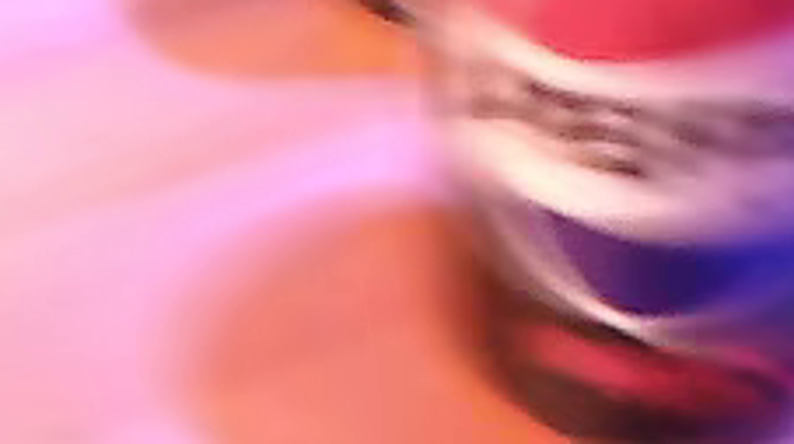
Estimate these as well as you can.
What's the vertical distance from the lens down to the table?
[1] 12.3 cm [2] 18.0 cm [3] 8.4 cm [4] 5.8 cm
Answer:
[2] 18.0 cm
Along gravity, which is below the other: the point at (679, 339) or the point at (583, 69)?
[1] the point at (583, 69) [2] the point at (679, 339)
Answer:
[2] the point at (679, 339)
